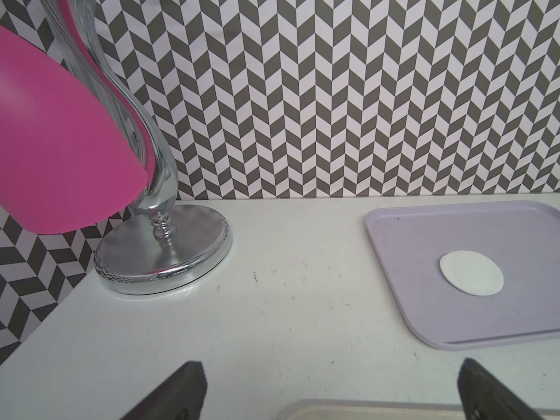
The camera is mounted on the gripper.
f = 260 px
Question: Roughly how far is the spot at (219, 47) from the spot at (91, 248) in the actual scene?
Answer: approximately 336 mm

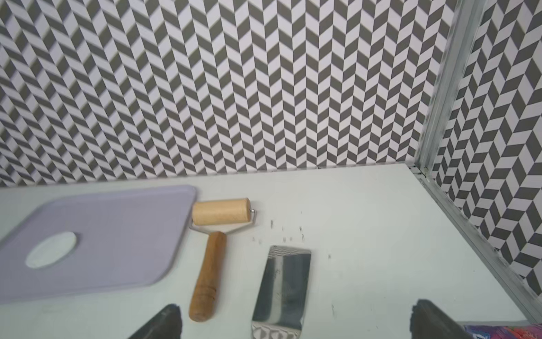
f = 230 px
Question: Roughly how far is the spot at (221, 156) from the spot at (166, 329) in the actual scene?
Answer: approximately 488 mm

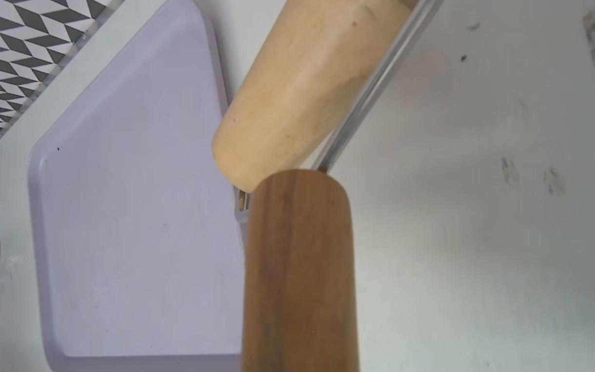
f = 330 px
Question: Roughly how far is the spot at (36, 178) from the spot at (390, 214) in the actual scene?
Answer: approximately 409 mm

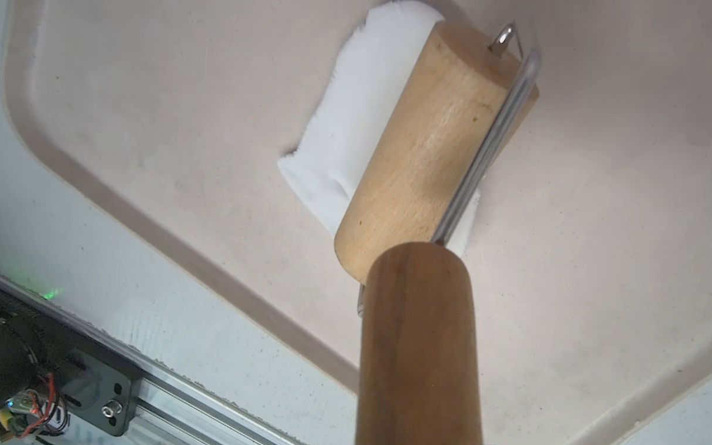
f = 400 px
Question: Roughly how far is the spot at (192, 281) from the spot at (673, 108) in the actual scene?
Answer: approximately 283 mm

